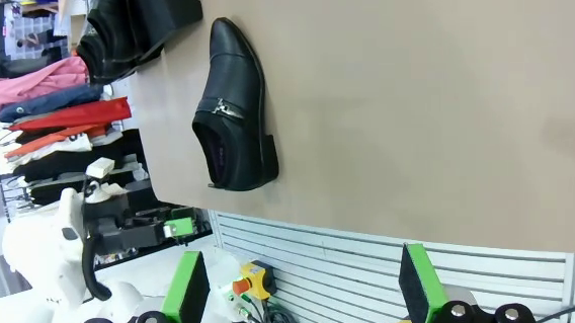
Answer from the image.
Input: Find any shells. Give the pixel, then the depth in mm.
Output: I can't see the shells here.
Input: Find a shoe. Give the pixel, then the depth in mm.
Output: column 231, row 113, 514 millimetres
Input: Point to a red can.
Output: I'd need a view that shows the red can, and this one doesn't.
